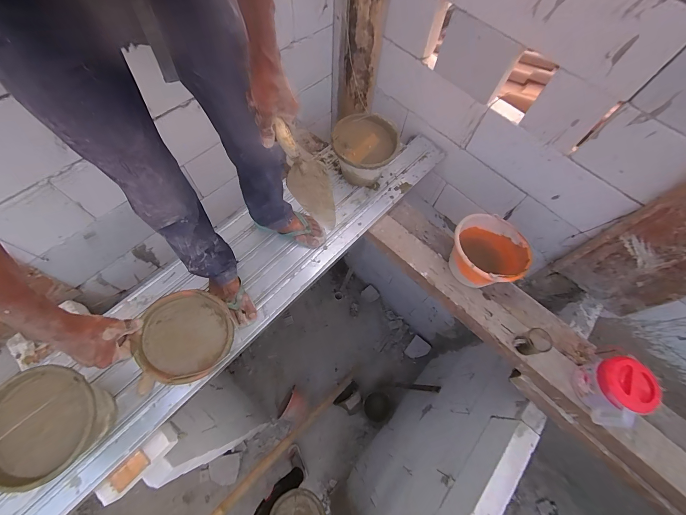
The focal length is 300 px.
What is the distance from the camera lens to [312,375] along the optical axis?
8.543ft

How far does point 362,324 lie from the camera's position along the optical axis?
9.247 ft

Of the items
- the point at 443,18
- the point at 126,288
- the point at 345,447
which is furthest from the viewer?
the point at 345,447

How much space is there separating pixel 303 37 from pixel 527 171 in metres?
0.968

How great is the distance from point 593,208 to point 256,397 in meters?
2.603

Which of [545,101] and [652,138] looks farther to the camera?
[545,101]

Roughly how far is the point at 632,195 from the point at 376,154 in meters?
0.764

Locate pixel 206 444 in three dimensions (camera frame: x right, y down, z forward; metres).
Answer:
(-0.559, 0.764, 1.236)

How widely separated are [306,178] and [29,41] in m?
0.410

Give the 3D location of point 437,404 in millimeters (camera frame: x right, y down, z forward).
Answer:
(569, 879, 1814)

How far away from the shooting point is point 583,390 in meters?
0.853

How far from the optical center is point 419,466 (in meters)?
1.479

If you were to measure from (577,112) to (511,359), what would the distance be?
758mm

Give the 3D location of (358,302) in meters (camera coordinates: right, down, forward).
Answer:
(0.146, 0.429, 2.904)

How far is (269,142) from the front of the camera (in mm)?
542

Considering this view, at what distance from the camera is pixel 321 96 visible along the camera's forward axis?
141.0 cm

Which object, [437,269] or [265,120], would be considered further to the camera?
[437,269]

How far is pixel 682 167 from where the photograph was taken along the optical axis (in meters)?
0.756

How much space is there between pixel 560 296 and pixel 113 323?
1.506 metres

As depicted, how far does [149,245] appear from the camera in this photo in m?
1.214

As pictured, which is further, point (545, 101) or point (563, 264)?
point (563, 264)

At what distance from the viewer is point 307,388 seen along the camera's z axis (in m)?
2.549

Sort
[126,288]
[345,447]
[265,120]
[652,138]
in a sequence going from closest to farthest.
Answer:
[265,120] → [652,138] → [126,288] → [345,447]
